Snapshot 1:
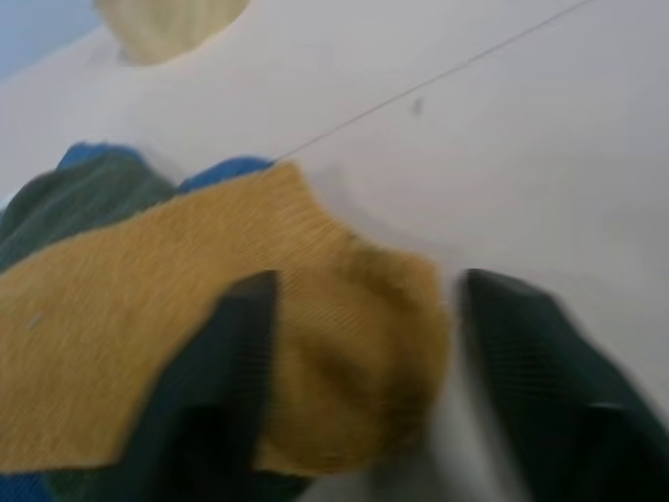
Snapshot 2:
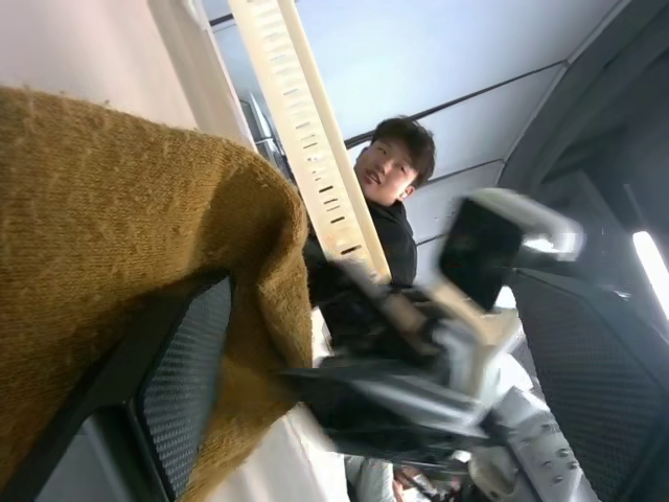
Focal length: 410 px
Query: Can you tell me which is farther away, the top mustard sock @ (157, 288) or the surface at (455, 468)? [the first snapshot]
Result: It would be the top mustard sock @ (157, 288).
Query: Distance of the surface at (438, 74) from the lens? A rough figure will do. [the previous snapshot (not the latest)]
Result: 0.17 m, roughly.
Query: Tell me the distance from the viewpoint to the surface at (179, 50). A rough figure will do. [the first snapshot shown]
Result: Estimated at 0.31 m.
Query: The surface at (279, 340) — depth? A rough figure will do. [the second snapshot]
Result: Its depth is about 0.11 m.
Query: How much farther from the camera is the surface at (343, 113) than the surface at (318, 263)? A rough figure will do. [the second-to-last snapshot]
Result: Roughly 0.07 m.
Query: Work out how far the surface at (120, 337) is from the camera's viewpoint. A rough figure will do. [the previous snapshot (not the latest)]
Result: Around 0.10 m.
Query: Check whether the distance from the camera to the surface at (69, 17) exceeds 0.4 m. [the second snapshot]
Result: no
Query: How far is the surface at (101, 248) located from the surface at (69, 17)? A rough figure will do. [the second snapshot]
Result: Roughly 0.15 m.
